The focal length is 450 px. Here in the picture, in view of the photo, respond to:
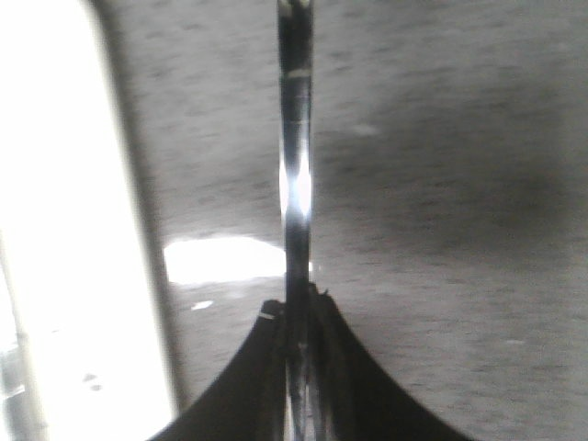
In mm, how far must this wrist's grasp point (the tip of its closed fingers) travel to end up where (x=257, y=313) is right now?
88

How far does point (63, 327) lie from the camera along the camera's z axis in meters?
0.208

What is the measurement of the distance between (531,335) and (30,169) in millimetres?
227

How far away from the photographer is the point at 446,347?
0.654 feet

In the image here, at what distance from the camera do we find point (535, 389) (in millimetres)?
199

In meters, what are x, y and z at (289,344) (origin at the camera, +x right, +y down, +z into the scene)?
(0.000, 0.028, 0.092)

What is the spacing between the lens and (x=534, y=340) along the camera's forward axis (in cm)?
19.6

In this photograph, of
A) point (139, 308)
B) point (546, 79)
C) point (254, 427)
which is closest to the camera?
point (254, 427)

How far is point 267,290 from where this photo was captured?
201mm

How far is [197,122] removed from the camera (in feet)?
0.627

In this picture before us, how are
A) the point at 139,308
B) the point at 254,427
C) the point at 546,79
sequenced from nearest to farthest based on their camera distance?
the point at 254,427 → the point at 546,79 → the point at 139,308

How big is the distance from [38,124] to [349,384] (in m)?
0.179

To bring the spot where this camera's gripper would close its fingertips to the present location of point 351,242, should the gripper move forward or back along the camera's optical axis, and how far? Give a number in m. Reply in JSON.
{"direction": "forward", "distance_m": 0.078}

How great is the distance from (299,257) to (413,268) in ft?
0.362

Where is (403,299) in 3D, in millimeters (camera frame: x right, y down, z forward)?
(49, 39, 197)

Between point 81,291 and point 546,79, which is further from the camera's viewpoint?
point 81,291

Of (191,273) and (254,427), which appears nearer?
(254,427)

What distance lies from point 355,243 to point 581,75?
11.0 centimetres

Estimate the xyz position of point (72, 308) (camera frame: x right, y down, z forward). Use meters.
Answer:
(-0.099, 0.045, 0.207)

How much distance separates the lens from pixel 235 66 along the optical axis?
0.613ft

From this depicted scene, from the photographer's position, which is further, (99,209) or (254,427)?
(99,209)

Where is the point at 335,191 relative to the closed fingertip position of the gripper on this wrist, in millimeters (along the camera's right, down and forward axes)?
(16, -40, 75)

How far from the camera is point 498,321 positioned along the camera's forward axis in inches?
7.71

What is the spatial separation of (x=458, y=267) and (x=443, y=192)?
1.31 inches

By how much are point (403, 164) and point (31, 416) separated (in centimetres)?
20.8

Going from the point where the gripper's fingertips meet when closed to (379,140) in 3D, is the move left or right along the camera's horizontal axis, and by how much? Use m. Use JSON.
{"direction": "right", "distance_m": 0.034}

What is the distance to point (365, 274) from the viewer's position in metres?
0.197
